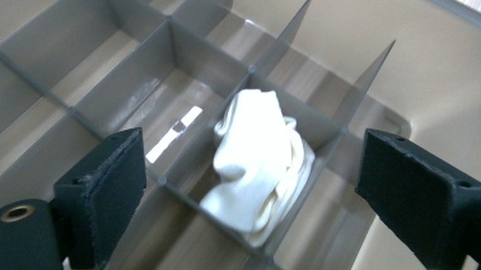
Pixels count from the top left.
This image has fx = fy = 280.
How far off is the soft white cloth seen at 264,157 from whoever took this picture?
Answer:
14.2 cm
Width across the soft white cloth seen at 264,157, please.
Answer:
5.4 cm
